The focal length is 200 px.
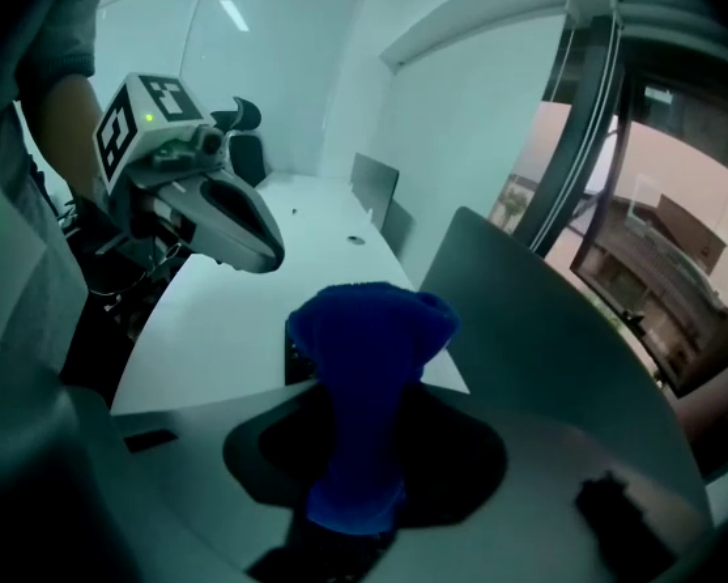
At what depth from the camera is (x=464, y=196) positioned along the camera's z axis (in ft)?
1.801

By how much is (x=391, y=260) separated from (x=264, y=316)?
16.36 inches

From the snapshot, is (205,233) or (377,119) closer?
(205,233)

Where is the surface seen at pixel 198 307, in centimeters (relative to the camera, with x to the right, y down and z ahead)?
(-33.4, 3.6, 33.1)

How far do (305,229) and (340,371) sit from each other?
66.6 cm

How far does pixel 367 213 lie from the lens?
84.4 cm

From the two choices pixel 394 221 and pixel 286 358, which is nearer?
pixel 286 358

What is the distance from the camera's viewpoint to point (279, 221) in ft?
2.211

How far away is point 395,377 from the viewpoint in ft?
0.287

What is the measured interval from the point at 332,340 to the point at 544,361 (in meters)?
0.262

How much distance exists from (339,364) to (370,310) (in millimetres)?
29

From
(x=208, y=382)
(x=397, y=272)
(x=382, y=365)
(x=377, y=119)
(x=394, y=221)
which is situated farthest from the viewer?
(x=377, y=119)

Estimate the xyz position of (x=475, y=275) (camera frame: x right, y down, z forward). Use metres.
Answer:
(0.187, -0.026, 0.304)

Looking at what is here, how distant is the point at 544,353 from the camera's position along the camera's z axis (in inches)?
7.37

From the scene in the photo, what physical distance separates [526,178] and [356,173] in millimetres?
971

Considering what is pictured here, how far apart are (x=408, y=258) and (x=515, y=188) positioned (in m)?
0.514

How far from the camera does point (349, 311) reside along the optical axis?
0.092m

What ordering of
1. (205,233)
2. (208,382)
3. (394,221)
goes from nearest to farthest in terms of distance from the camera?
(205,233)
(208,382)
(394,221)

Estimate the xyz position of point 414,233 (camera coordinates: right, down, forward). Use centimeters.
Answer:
(22.3, -25.4, 82.4)

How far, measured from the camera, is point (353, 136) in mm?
1234

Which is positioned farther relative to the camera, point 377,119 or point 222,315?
point 377,119

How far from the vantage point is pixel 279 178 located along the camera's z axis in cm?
116.5

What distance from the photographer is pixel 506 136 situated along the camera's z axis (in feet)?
1.228
